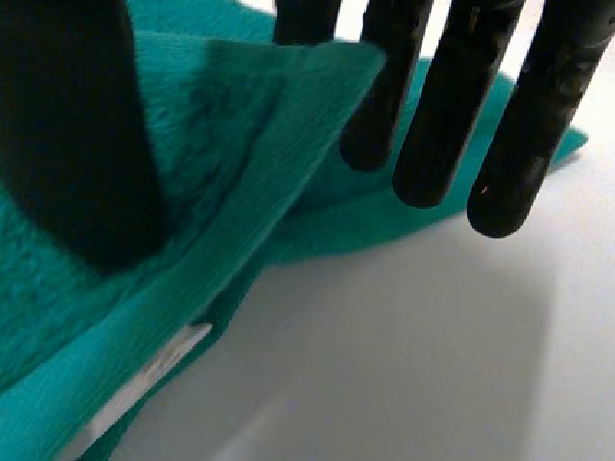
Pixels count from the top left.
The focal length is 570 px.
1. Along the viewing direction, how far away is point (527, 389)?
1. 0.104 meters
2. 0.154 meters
2
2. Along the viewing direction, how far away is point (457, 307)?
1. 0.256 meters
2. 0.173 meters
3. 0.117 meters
2
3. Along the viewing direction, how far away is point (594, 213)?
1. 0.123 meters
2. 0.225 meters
2
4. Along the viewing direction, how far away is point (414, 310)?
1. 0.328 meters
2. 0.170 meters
2
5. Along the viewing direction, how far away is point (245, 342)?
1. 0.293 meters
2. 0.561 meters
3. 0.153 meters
3
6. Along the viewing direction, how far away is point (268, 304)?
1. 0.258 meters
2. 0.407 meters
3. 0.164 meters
3
